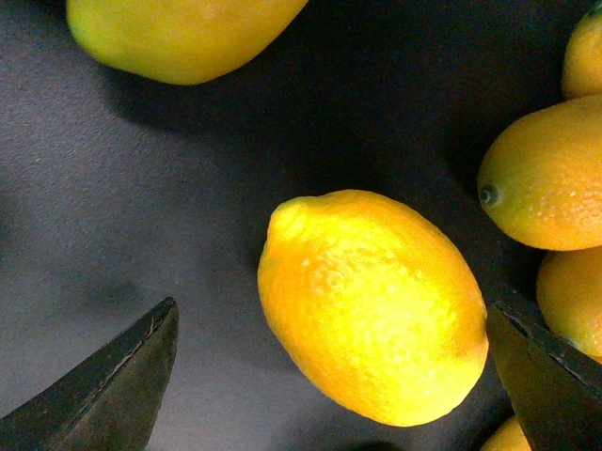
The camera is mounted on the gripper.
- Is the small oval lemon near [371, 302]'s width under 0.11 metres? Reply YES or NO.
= YES.
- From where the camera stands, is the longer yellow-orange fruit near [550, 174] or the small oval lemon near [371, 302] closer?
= small oval lemon
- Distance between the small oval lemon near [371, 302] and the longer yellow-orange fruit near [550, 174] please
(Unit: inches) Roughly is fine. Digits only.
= 4
